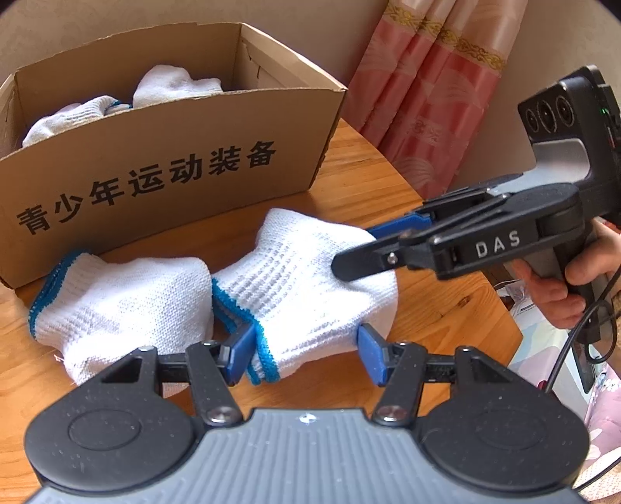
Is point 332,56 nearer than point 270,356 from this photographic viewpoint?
No

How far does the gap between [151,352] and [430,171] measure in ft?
3.399

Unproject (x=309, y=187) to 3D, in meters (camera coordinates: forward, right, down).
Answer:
(0.269, 0.003, -0.070)

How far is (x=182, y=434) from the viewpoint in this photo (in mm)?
48

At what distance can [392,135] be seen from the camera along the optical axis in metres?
0.868

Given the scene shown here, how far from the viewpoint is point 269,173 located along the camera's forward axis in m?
0.223

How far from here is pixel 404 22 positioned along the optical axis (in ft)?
1.761

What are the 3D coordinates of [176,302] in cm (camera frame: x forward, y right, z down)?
(13.8, -6.8, 2.2)

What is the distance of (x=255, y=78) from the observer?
0.277 metres

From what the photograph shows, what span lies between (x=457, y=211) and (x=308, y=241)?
0.112 metres

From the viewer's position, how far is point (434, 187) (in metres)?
0.971

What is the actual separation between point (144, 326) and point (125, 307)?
1.5cm

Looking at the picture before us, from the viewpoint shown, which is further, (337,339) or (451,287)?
(451,287)

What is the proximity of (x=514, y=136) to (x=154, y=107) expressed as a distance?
4.056ft

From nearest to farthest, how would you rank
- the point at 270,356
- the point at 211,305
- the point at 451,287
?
the point at 270,356, the point at 211,305, the point at 451,287

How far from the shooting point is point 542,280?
0.449ft

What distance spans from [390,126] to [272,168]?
0.782 metres

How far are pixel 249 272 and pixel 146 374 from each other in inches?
3.69

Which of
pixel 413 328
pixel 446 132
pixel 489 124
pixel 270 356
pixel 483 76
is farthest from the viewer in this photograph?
pixel 489 124

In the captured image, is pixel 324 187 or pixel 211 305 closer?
pixel 211 305

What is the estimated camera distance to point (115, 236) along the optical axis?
18.0cm

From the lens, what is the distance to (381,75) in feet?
2.251

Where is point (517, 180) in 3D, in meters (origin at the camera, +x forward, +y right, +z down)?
(0.151, 0.142, -0.054)
